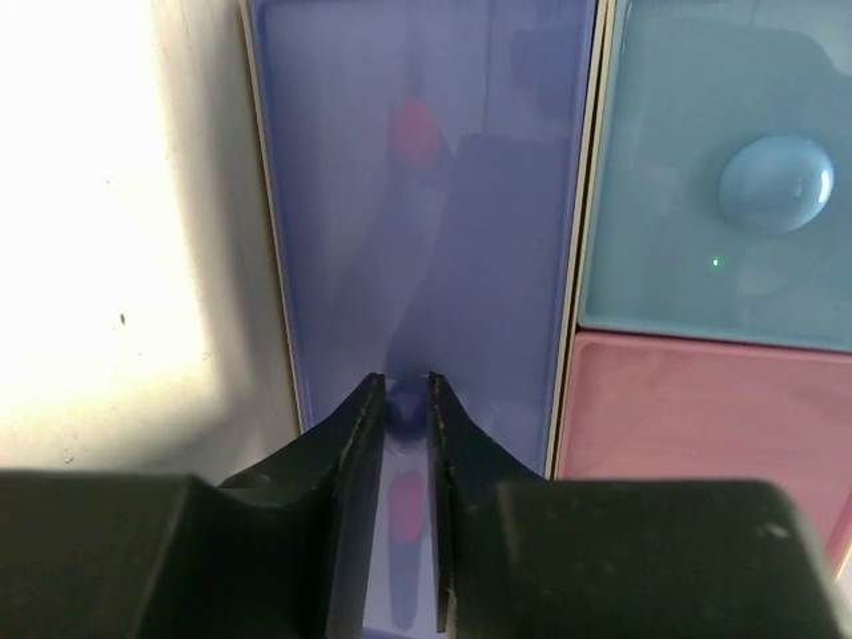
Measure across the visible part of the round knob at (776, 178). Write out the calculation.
Physical size ≈ 2.1 cm
Edges: (776, 136), (776, 233)
Apparent size = 233 - 136 = 97 px
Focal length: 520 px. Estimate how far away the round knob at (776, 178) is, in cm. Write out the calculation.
Distance = focal length × physical size / apparent size = 520 × 2.1 / 97 = 11.3 cm
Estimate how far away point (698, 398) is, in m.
0.140
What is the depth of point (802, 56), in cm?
10.2
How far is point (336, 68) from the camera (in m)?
0.115
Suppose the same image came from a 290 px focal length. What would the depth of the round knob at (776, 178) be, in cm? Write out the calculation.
Distance = focal length × physical size / apparent size = 290 × 2.1 / 97 = 6.3 cm
